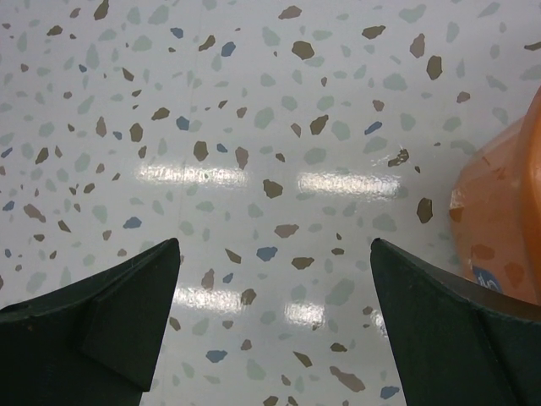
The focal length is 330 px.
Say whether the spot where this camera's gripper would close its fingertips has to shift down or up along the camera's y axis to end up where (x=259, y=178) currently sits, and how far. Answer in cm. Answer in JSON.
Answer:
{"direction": "up", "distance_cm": 4.4}

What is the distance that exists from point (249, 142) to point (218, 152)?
3.1 centimetres

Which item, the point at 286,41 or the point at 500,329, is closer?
the point at 500,329

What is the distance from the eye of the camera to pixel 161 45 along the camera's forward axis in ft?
1.062

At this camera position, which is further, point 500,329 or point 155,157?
point 155,157

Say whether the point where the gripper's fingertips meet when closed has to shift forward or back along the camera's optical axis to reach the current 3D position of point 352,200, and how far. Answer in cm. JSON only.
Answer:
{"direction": "forward", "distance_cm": 13.1}

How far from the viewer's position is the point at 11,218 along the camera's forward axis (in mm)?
346

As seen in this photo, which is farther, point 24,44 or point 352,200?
point 24,44

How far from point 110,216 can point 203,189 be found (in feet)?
0.328

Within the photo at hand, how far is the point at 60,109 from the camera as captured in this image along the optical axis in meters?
0.342

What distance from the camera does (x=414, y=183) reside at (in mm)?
271

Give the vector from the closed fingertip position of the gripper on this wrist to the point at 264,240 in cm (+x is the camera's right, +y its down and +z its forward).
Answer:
(-1.0, 1.0, 14.3)

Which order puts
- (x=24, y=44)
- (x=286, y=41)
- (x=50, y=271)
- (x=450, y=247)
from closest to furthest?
(x=450, y=247) → (x=286, y=41) → (x=50, y=271) → (x=24, y=44)

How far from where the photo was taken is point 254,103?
30.2cm

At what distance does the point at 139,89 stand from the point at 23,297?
24.3 centimetres

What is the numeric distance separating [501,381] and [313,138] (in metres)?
0.244

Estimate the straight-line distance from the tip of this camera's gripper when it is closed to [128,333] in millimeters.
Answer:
70

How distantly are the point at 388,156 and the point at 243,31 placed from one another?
0.177 m

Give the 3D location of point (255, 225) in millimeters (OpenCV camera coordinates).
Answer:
(-19, 15, 295)

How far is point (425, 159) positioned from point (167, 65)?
0.253 meters

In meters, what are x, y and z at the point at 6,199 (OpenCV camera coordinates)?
(-0.287, -0.010, 0.348)

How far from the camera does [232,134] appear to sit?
30.4cm

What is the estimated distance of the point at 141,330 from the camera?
108mm

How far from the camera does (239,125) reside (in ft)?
0.995

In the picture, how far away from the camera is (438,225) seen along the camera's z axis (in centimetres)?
26.6

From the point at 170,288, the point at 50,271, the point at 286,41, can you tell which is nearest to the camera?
the point at 170,288

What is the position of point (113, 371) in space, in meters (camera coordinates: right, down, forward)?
(-0.045, 0.044, 0.090)
